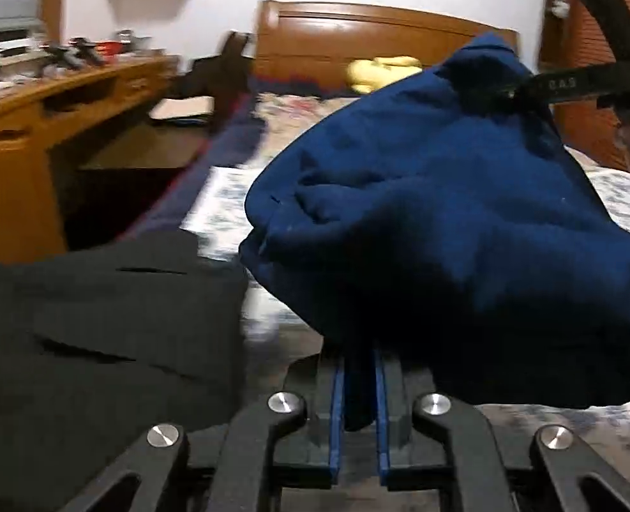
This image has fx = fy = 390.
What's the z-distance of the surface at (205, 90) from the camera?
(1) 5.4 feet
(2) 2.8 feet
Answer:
(1)
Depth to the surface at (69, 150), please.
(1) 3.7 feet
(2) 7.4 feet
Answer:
(1)
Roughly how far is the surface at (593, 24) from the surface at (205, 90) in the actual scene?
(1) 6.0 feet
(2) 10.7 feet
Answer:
(1)
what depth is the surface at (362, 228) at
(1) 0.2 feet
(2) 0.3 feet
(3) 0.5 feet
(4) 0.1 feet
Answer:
(2)
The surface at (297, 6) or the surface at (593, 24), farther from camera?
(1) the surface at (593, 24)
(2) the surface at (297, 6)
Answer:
(2)
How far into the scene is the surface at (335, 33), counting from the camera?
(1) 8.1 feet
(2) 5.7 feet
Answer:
(2)
